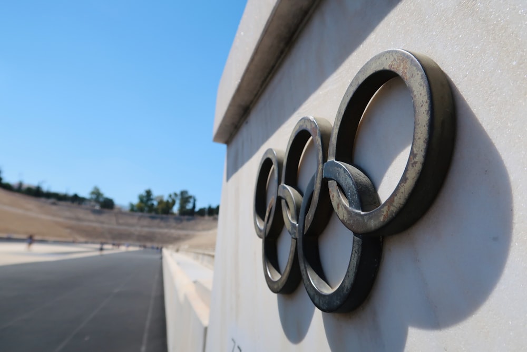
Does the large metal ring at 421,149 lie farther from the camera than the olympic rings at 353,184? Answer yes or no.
No.
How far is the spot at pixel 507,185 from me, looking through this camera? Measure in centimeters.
39.9 cm.
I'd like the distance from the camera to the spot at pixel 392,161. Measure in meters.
0.547 m.
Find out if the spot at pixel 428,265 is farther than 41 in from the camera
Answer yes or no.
No.
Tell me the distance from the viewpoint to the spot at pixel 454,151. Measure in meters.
0.449 m.
